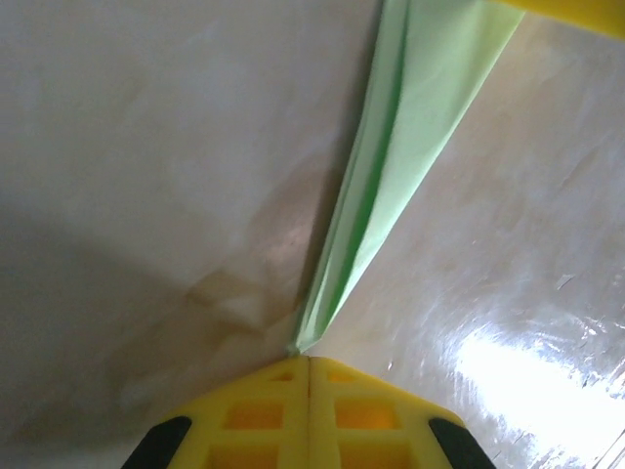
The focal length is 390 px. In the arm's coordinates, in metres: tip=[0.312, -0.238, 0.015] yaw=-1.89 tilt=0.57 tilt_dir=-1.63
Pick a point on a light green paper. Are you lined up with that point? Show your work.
Light green paper: at (439, 48)
Spot straight below the gripper: (306, 375)
Error right in the picture: about 0.031 m
Error up in the picture: about 0.076 m
Picture right, in the arm's axes = (cos(yaw), sin(yaw)) = (cos(-1.89), sin(-1.89)) = (-0.314, -0.949)
Picture up, in the arm's axes = (-sin(yaw), cos(yaw)) = (0.949, -0.314)
Move = error right * picture right + error up * picture up = 0.031 * (-0.314, -0.949) + 0.076 * (0.949, -0.314) = (0.062, -0.053) m
New position = tip + move = (0.312, -0.238) + (0.062, -0.053) = (0.374, -0.291) m
Distance to move = sqrt(0.062^2 + (-0.053)^2) = 0.082 m
Lined up (within 0.02 m)? 0.082 >= 0.02, so no
